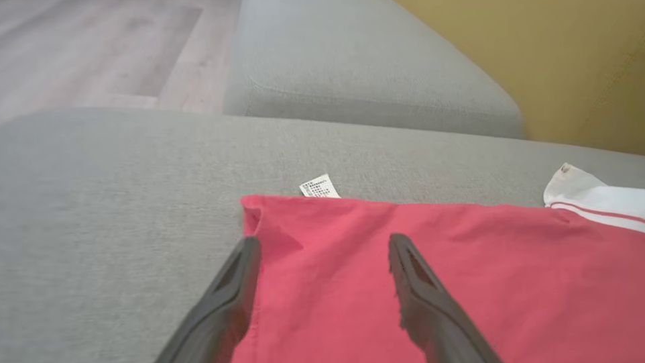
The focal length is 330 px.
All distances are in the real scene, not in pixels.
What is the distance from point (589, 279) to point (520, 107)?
56.5 cm

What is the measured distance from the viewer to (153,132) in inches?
12.51

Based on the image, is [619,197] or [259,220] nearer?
[259,220]

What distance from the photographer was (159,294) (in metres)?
0.179

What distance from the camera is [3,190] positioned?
0.756ft

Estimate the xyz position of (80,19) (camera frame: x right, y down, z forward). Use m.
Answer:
(-1.152, -0.769, 1.592)

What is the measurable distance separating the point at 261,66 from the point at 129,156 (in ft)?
1.124

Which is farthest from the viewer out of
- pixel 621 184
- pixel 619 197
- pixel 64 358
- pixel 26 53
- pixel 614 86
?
pixel 26 53

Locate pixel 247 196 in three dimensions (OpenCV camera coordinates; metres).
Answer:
(-0.057, 0.011, 0.246)

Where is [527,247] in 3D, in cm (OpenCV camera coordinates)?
(15.9, 5.1, 24.7)

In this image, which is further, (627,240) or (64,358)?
(627,240)

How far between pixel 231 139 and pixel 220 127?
27mm

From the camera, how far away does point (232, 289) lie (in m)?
0.078

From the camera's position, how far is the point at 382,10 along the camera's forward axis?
1.005m

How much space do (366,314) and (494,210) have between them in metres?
0.146

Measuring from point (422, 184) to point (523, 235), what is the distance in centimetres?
9.1

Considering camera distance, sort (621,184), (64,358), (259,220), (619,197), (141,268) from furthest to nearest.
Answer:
(621,184) > (619,197) > (259,220) > (141,268) > (64,358)

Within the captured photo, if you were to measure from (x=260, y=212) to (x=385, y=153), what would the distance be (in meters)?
0.163

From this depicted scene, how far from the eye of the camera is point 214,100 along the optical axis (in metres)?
1.160

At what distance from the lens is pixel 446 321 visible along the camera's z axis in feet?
0.230

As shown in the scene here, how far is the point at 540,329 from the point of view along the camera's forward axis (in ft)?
0.632

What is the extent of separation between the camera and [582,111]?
1.920ft

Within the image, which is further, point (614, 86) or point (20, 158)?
point (614, 86)
